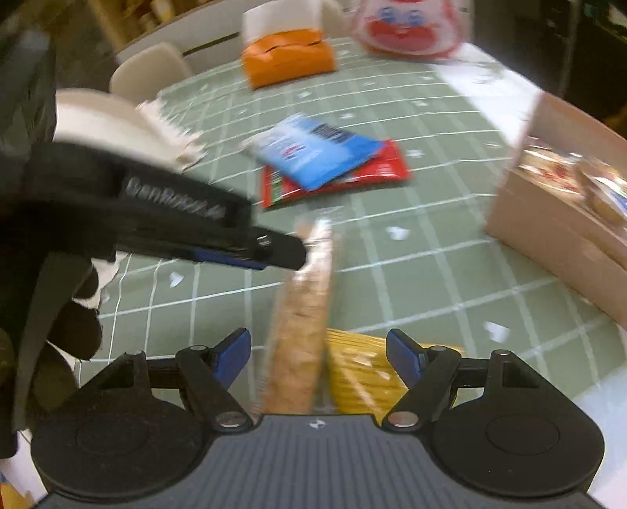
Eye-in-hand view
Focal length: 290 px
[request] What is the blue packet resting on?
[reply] The blue packet is resting partly on top of a red packet.
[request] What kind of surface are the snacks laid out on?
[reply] A table with a green checked cloth
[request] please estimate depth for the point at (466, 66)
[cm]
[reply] 37.9 cm.
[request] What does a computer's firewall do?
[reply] Blocks unwanted network traffic
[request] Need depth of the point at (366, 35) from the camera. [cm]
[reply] 40.1 cm.
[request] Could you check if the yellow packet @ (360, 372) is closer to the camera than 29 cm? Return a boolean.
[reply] True
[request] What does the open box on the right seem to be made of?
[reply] It seems to be made of brown cardboard.
